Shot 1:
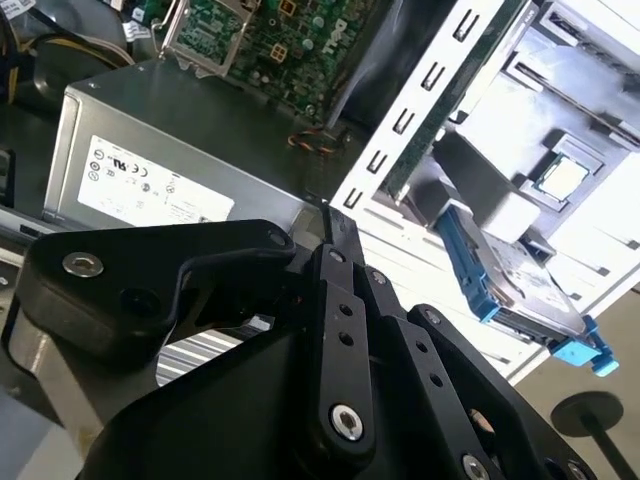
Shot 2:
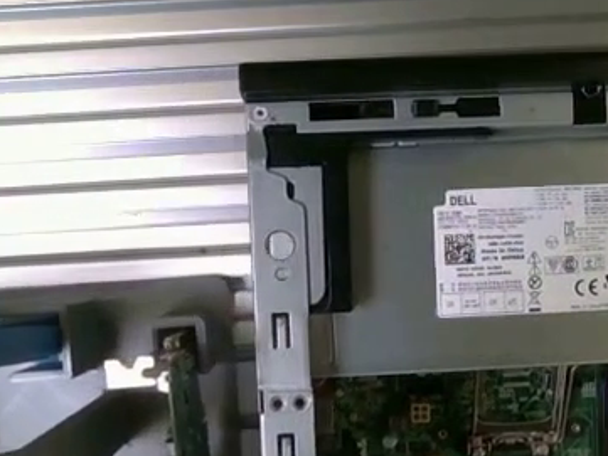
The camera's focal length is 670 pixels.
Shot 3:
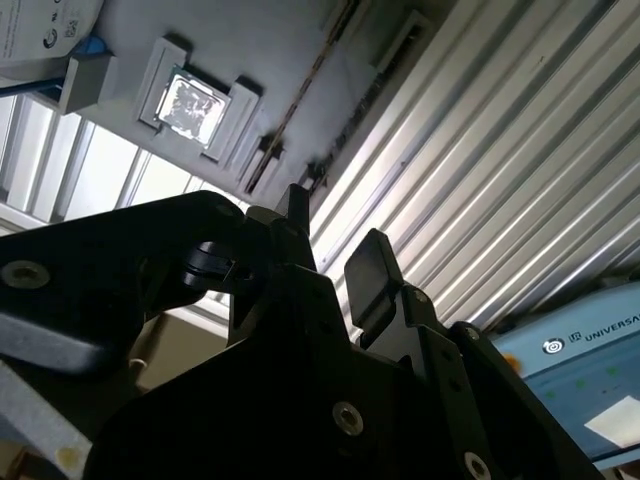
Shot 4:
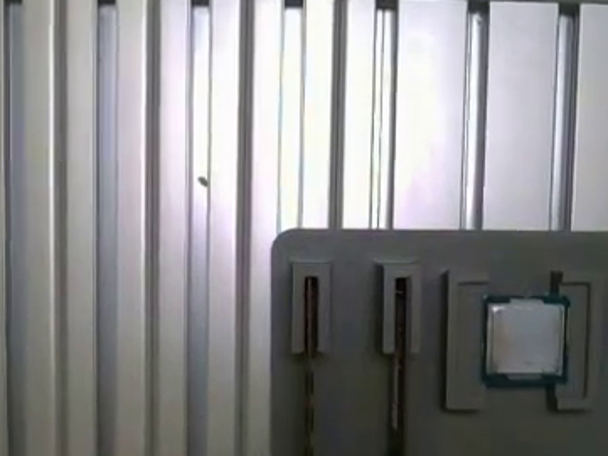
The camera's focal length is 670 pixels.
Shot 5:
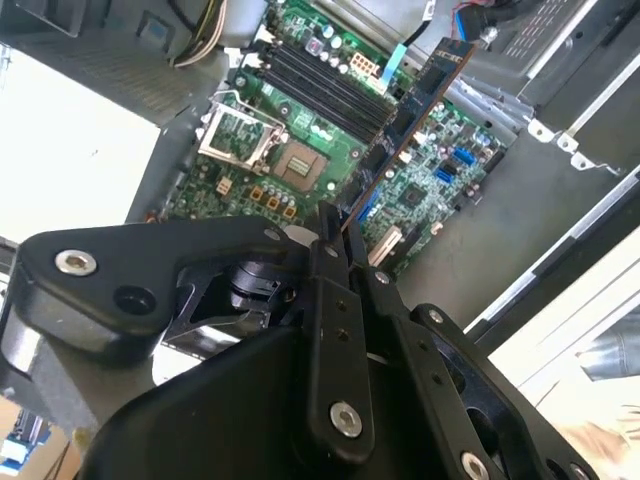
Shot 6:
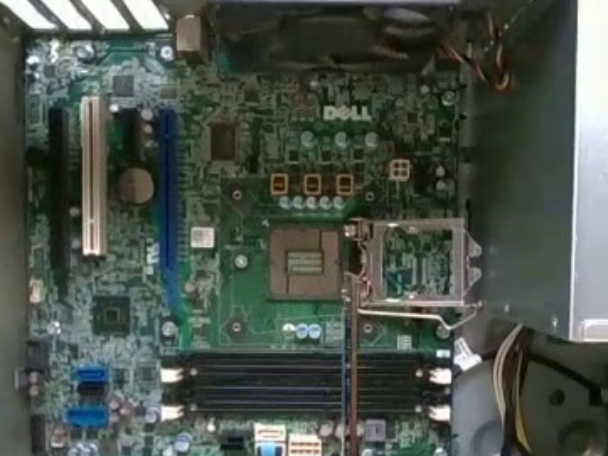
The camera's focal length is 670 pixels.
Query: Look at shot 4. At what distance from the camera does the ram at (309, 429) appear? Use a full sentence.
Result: The camera sees the ram at (309, 429) at a depth of 0.276 m.
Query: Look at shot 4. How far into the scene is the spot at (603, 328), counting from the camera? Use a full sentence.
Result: Looking through the camera, the spot at (603, 328) is about 0.282 m away.
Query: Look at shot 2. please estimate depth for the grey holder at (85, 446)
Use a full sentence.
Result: Measured from the camera, the grey holder at (85, 446) is 0.288 m away.
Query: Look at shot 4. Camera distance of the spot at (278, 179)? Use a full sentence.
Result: From the lens, the spot at (278, 179) is about 0.291 m away.
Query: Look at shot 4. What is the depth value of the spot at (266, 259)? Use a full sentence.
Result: The spot at (266, 259) lies at roughly 0.289 m from the camera.
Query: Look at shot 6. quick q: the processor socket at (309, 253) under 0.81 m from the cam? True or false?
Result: True
